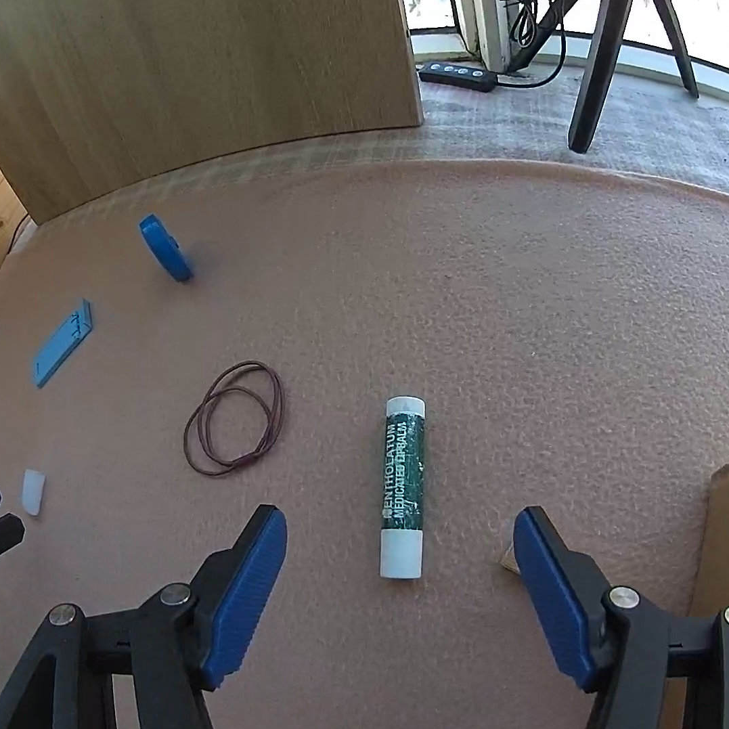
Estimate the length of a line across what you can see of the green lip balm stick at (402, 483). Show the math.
True span ~ 7.0 cm
Opposite edges: (400, 579), (405, 396)
Apparent span = sqrt((405 - 400)**2 + (579 - 396)**2) = 183 px
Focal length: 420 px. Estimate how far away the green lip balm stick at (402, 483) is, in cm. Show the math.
Depth = focal length * true span / apparent span = 420 * 7.0 / 183 = 16.1 cm
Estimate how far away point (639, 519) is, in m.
0.142
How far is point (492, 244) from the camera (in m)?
0.201
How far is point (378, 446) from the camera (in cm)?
17.6
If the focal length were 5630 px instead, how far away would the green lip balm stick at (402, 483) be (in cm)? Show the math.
Depth = focal length * true span / apparent span = 5630 * 7.0 / 183 = 215.4 cm
